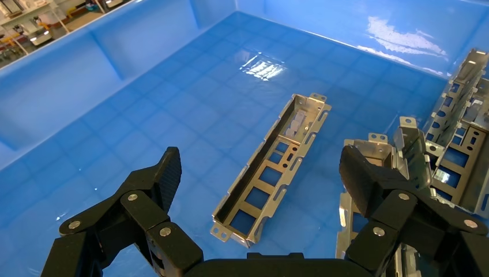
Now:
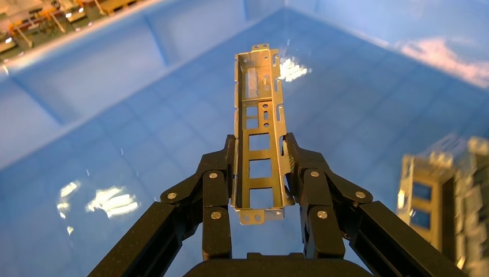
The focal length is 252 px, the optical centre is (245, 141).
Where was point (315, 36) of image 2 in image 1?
[266, 38]
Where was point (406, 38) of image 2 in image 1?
[348, 32]
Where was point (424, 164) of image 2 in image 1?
[366, 147]
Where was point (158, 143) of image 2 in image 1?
[117, 157]
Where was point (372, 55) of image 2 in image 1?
[320, 50]
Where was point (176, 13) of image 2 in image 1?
[124, 27]
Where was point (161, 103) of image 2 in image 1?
[119, 117]
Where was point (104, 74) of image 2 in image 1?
[55, 94]
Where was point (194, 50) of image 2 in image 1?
[149, 62]
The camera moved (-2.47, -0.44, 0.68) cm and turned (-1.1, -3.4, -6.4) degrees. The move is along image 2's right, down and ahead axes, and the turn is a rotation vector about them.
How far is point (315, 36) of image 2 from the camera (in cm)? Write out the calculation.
Match in image 1: (266, 38)
Lens distortion: small
Corrected for the turn = (266, 38) rotated by (1.1, 3.4, 6.4) degrees = (293, 35)
Disparity in x = 293 - 315 = -22 px
Pixels from centre = 293 - 245 = 48 px
Depth = (focal length × move right - pixels from centre × move ahead) / disparity = (252 × (-2.47) - 48 × 0.68) / (-22) = (-622.44 - 32.64) / (-22) = -655.08 / (-22) = 29.8 cm
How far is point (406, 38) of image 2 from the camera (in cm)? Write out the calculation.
Match in image 1: (348, 32)
Lens distortion: small
Corrected for the turn = (348, 32) rotated by (1.1, 3.4, 6.4) degrees = (379, 37)
Disparity in x = 379 - 406 = -27 px
Pixels from centre = 379 - 245 = 134 px
Depth = (focal length × move right - pixels from centre × move ahead) / disparity = (252 × (-2.47) - 134 × 0.68) / (-27) = (-622.44 - 91.12) / (-27) = -713.56 / (-27) = 26.4 cm
